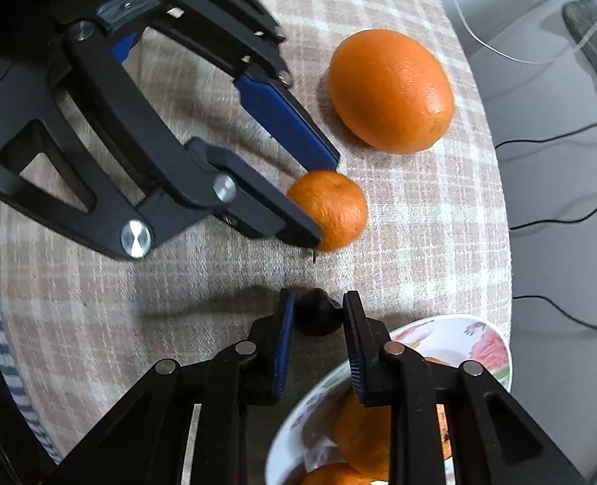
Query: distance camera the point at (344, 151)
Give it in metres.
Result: 0.144 m.
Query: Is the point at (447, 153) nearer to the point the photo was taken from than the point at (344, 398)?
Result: No.
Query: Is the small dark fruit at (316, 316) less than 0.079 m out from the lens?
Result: No.
